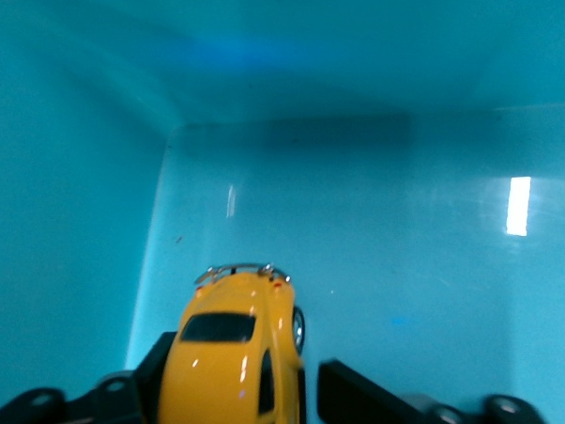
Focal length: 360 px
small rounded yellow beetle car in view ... true
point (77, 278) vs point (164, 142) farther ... point (164, 142)
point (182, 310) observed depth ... 165 millimetres
